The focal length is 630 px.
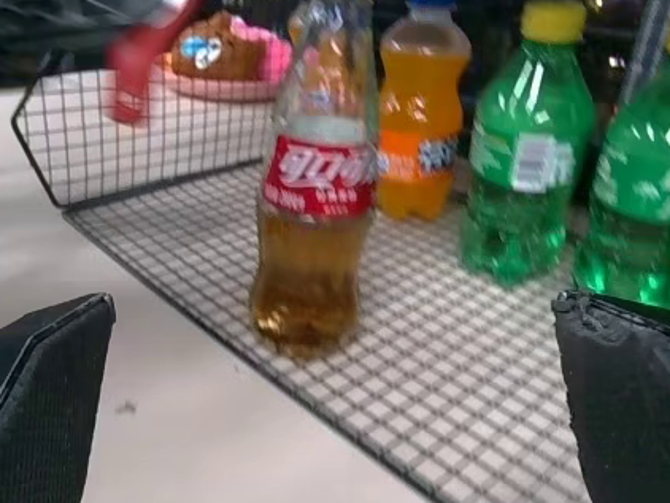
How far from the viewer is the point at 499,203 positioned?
366 mm

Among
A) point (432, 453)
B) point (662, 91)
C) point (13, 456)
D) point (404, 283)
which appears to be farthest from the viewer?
point (404, 283)

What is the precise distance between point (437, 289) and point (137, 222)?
0.203 m

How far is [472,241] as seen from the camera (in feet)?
1.287

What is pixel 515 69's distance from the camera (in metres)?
0.352

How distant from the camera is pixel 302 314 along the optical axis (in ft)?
0.974

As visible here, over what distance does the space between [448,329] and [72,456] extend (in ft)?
0.941

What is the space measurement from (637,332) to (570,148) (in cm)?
28.6

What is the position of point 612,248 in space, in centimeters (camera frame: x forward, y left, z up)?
(35.1, -14.8, 0.2)

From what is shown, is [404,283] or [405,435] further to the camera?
[404,283]

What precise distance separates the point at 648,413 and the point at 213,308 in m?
0.281

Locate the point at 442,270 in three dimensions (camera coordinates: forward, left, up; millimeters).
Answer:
(406, -67, -12)

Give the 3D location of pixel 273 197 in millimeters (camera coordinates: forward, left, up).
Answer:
(278, 27, 24)

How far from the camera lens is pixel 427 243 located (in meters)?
0.434

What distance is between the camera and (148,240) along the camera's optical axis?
1.308 ft

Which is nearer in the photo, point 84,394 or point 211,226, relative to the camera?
point 84,394

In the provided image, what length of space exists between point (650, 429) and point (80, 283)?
1.066 ft

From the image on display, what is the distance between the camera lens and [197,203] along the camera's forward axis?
1.487 feet

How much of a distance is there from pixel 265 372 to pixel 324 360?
3.0 cm

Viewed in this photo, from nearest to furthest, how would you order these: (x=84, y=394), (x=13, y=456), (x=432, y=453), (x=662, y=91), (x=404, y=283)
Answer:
(x=13, y=456) < (x=84, y=394) < (x=432, y=453) < (x=662, y=91) < (x=404, y=283)

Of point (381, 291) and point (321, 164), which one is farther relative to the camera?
point (381, 291)

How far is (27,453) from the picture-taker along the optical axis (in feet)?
0.216

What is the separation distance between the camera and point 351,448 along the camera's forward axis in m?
0.261
